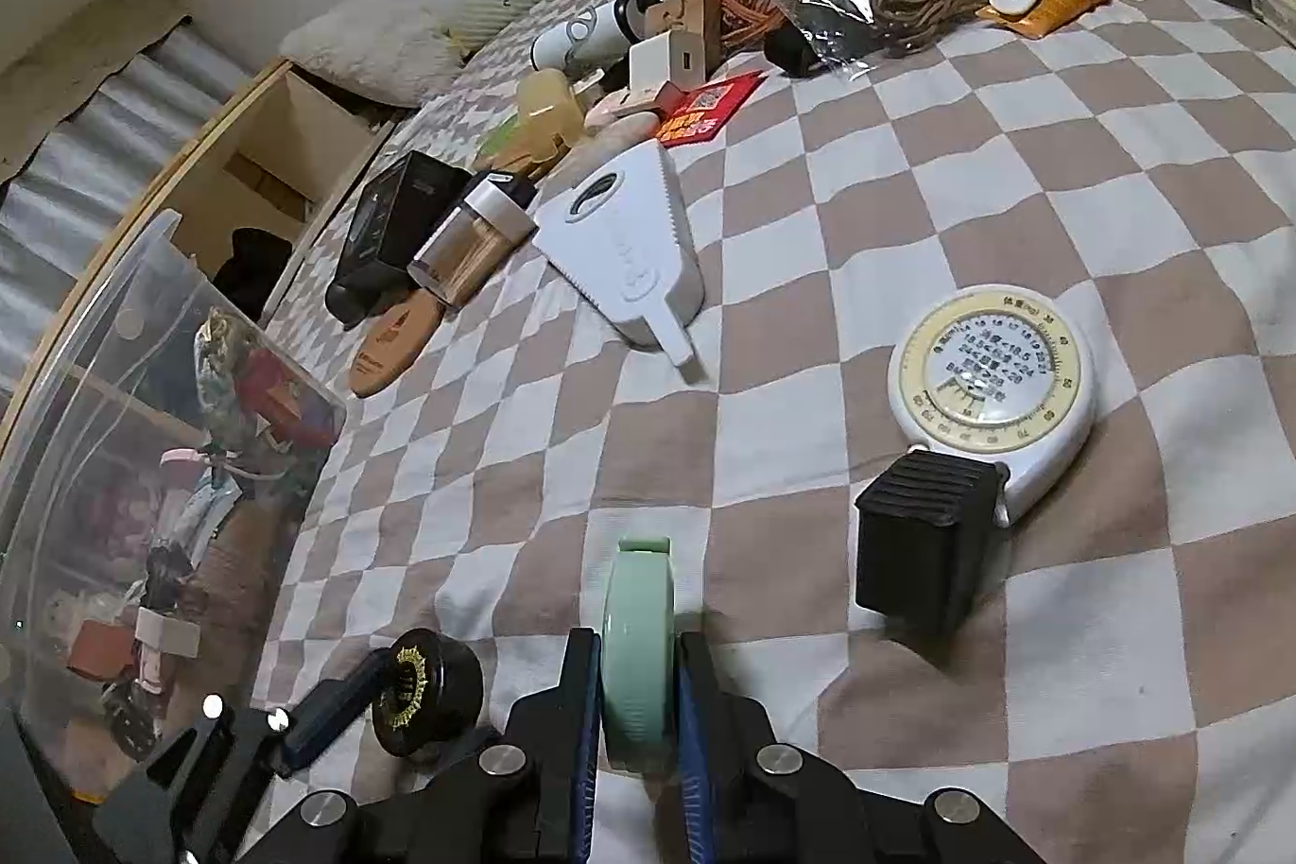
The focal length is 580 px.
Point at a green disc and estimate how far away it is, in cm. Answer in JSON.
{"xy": [636, 655], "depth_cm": 10.4}
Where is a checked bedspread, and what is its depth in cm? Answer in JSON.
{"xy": [1056, 164], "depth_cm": 12.7}
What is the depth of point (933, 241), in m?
0.148
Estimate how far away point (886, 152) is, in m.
0.176
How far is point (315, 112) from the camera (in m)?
0.816
